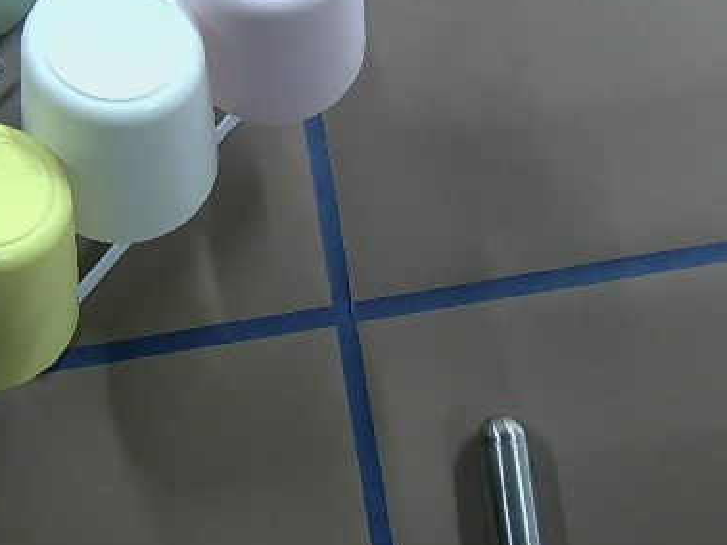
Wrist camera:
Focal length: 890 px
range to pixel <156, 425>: 416 millimeters
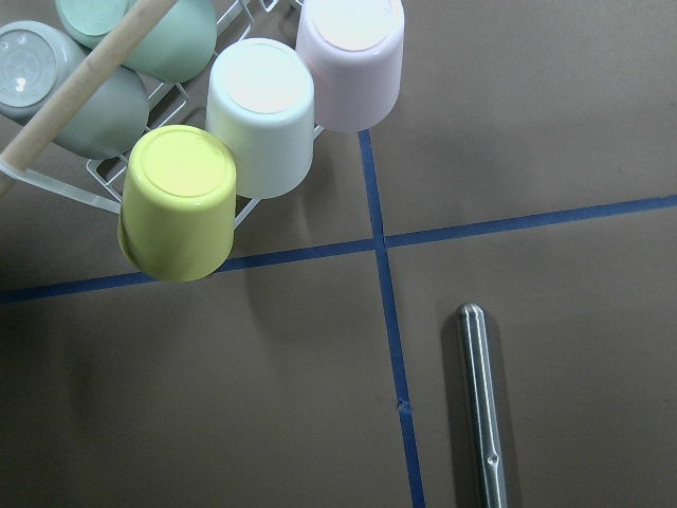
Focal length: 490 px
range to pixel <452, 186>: 412 millimeters
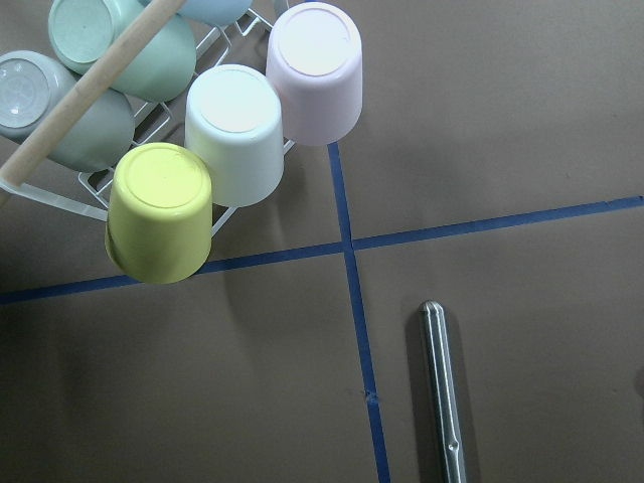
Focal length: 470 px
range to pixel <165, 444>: 414 millimeters
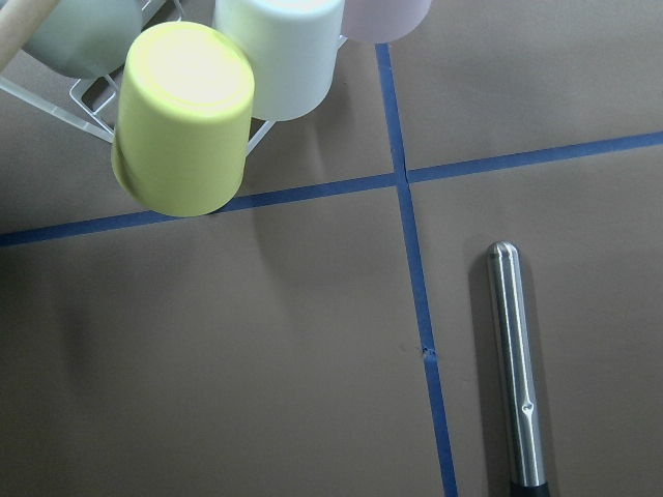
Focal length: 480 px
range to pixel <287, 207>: 366 millimeters
